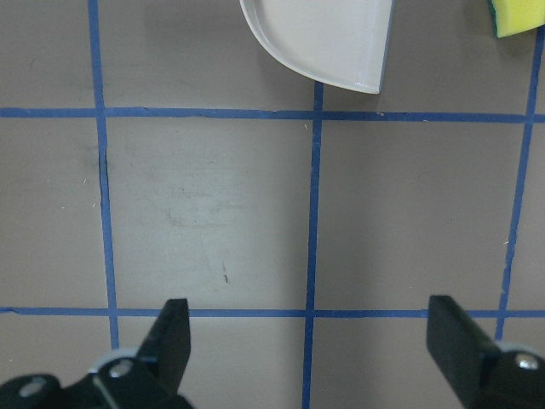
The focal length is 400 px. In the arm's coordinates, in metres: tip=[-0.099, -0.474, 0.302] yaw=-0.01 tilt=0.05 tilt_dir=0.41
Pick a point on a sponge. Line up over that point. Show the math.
Sponge: at (513, 16)
Where the gripper would land: (284, 188)
Error right in the picture ≈ 0.236 m
Error up in the picture ≈ 0.175 m
Picture right, in the arm's axes = (cos(yaw), sin(yaw)) = (cos(-0.01), sin(-0.01)) = (1.000, -0.010)
Picture up, in the arm's axes = (-sin(yaw), cos(yaw)) = (0.010, 1.000)
Move = error right * picture right + error up * picture up = 0.236 * (1.000, -0.010) + 0.175 * (0.010, 1.000) = (0.238, 0.173) m
Goal = tip + move = (-0.099, -0.474) + (0.238, 0.173) = (0.139, -0.301) m
Length of the move = sqrt(0.238^2 + 0.173^2) = 0.294 m
Already lined up (within 0.02 m)? 0.294 >= 0.02, so no
